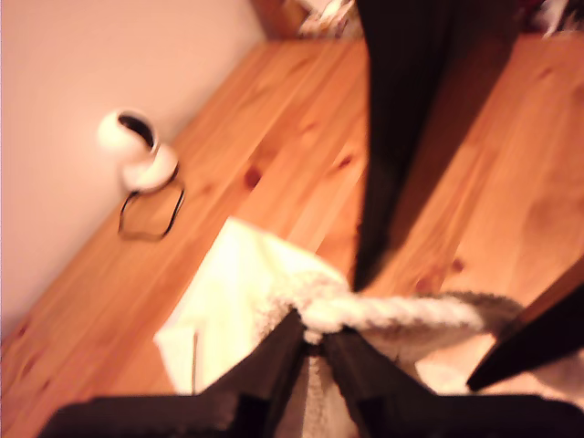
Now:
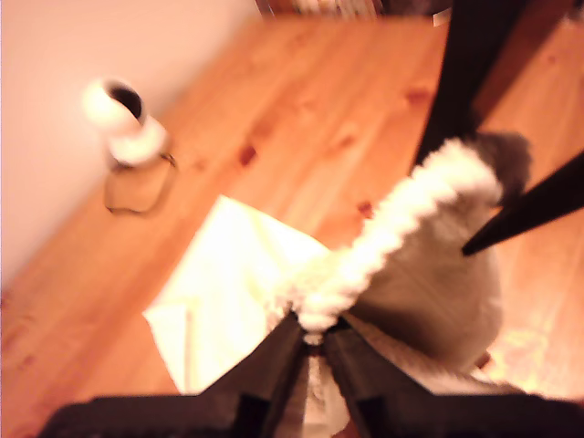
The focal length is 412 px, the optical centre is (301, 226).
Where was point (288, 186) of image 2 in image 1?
[292, 207]
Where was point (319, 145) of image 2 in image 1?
[322, 165]
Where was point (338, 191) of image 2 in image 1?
[341, 209]
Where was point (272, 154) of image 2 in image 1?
[276, 176]
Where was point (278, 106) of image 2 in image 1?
[282, 129]
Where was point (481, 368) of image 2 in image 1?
hidden
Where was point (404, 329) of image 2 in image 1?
moved
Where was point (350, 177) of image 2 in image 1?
[352, 195]
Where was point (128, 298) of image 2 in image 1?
[140, 321]
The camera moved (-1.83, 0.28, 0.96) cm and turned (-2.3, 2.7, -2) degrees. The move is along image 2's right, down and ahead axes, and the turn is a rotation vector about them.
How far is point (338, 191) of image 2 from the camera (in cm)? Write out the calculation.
In image 1: (341, 209)
Lens distortion: small
Corrected for the turn = (341, 209) rotated by (2.3, -2.7, 2) degrees = (322, 194)
Shift in x = 322 − 338 = -16 px
Pixels from centre = 322 − 301 = 21 px
Depth = (focal length × move right − pixels from centre × move ahead) ÷ shift = (412 × (-1.83) − 21 × 0.96) ÷ (-16) = (-753.96 − 20.16) ÷ (-16) = -774.12 ÷ (-16) = 48.4 cm
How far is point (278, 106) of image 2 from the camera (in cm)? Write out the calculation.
In image 1: (282, 129)
Lens distortion: small
Corrected for the turn = (282, 129) rotated by (2.3, -2.7, 2) degrees = (266, 110)
Shift in x = 266 − 278 = -12 px
Pixels from centre = 266 − 301 = -35 px
Depth = (focal length × move right − pixels from centre × move ahead) ÷ shift = (412 × (-1.83) − (-35) × 0.96) ÷ (-12) = (-753.96 − (-33.6)) ÷ (-12) = -720.36 ÷ (-12) = 60.0 cm
